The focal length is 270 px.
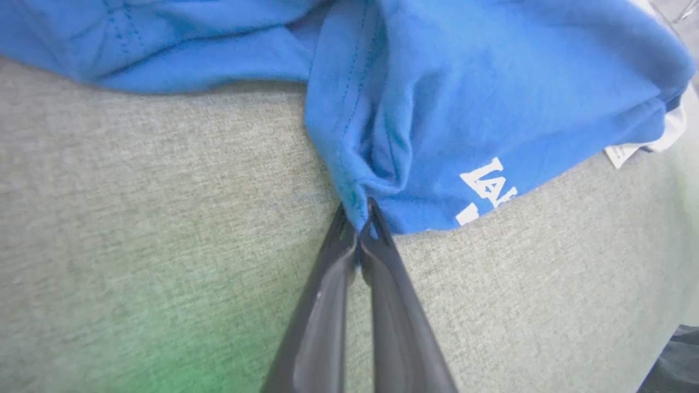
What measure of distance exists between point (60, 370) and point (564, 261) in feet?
0.67

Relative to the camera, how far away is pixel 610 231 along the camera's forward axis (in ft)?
0.51

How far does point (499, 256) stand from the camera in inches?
5.02

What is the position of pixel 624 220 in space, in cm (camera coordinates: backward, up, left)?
(-16.2, -2.2, -17.7)

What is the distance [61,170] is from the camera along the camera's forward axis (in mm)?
73

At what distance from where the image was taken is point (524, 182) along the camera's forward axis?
0.13 m

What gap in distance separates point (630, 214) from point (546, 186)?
7.6 cm

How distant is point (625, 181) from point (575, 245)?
76 millimetres

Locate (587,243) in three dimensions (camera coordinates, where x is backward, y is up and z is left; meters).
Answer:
(-0.147, -0.032, -0.137)

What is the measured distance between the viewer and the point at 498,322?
11.9 centimetres

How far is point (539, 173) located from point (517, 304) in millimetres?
68

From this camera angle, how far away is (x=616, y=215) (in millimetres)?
161

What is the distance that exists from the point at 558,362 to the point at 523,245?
58mm

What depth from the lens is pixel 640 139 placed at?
17.1 centimetres

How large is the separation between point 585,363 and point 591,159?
0.12 metres

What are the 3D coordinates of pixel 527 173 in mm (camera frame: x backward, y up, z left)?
(-134, 7, -91)

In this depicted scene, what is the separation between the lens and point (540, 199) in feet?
0.47

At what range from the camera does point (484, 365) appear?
112 millimetres
